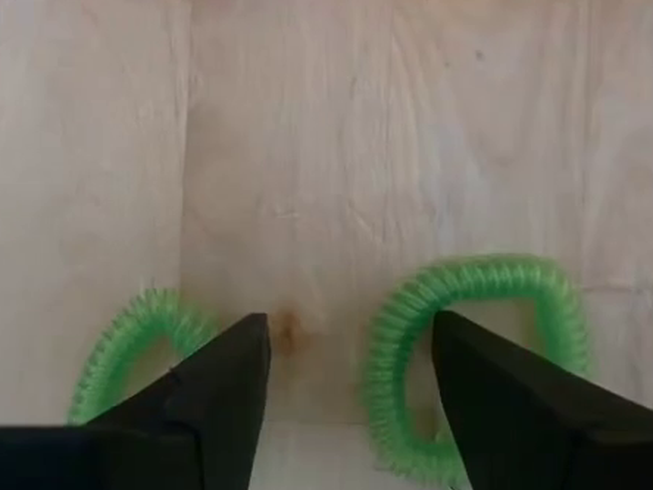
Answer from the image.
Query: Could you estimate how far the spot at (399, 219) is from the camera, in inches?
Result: Approx. 3.8 inches
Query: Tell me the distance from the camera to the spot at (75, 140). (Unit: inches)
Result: Approx. 3.6 inches
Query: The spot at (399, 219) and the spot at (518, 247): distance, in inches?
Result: Approx. 1.0 inches
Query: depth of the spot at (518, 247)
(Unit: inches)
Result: Approx. 3.8 inches
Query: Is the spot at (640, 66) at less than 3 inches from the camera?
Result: No
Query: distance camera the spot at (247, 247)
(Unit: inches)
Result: Approx. 3.7 inches
